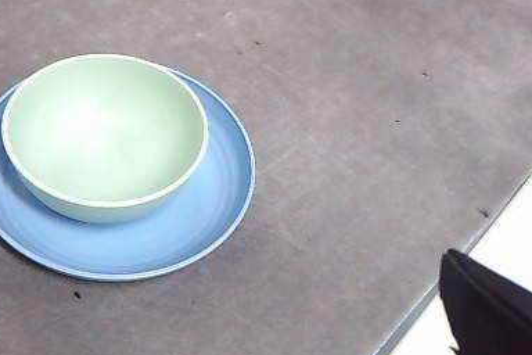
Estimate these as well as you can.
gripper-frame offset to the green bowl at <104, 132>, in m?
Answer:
left: 0.083, down: 0.107, forward: 0.344
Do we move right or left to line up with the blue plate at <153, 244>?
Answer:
left
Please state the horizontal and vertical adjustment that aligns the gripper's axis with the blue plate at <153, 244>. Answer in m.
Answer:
left: 0.041, down: 0.158
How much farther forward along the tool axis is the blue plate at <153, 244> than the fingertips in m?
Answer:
0.266
